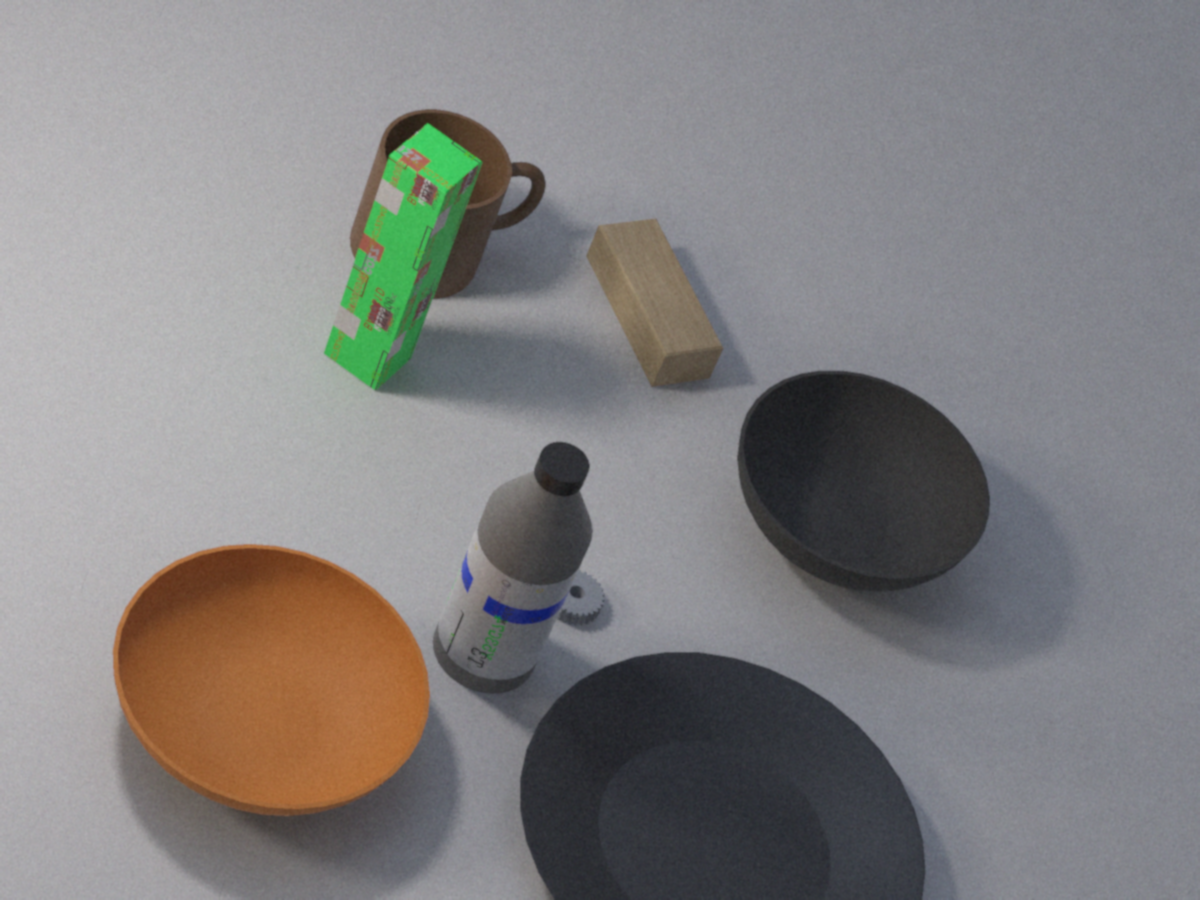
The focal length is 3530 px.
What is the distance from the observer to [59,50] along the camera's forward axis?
2389 mm

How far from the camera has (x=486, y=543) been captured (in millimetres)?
2063

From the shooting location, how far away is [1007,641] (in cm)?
228.9

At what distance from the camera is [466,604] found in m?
2.102

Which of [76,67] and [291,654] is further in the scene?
[76,67]

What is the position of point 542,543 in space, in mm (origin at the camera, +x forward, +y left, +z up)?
(2045, 33, -54)

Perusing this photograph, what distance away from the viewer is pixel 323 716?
209.6 cm

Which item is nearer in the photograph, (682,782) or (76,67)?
(682,782)

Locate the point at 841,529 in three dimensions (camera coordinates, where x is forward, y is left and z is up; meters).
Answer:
(2.305, -0.158, -0.052)

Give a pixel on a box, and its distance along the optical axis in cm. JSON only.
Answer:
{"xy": [402, 255], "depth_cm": 218.8}

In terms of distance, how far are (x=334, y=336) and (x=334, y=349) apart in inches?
0.43

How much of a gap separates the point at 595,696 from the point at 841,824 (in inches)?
6.65

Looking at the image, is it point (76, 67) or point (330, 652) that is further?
point (76, 67)

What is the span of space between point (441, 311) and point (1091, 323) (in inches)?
18.98

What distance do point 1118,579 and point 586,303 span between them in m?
0.400

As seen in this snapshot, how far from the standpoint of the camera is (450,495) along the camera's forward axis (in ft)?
7.338

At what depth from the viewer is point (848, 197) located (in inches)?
98.97

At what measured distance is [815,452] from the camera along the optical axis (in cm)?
233.3

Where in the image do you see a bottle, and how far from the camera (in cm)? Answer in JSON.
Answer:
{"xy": [516, 574], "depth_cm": 205.9}
